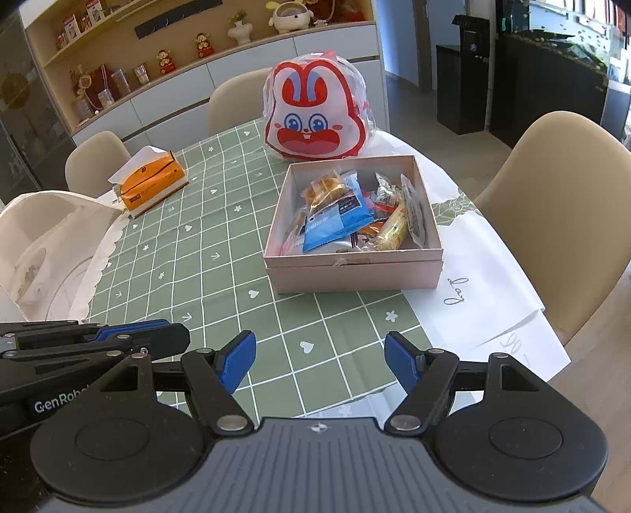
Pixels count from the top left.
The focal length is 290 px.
Between the red-and-white rabbit-shaped bag seen at (x=317, y=118) and the surface at (x=487, y=122), the distance is 222.0 cm.
The blue packet seen at (x=335, y=225) and the orange tissue box seen at (x=152, y=185) differ in depth, and the closer of them is the blue packet.
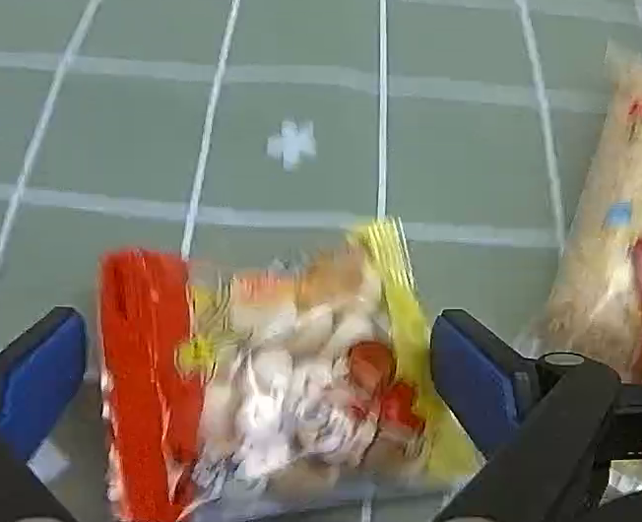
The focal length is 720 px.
Between the surface at (x=292, y=251) and the bench seen at (x=246, y=34), the distance is 8.3 cm.
The surface at (x=303, y=375) and the bench seen at (x=246, y=34) differ in depth, and the closer of them is the surface at (x=303, y=375).
